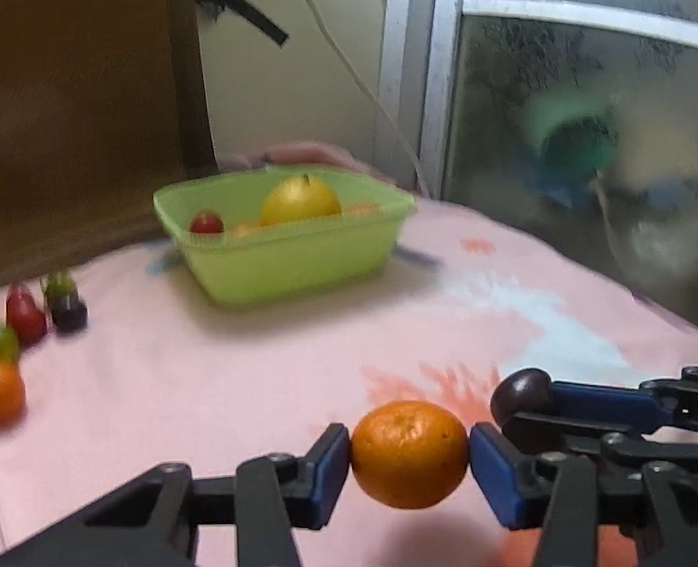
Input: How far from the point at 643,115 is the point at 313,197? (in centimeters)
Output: About 34.8 centimeters.
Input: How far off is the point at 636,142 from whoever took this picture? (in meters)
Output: About 0.434 meters.
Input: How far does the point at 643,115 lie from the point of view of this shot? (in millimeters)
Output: About 418 millimeters.
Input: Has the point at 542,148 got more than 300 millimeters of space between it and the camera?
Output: Yes.
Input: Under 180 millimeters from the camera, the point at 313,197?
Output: No.
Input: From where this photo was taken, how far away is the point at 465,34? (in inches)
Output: About 22.3 inches.
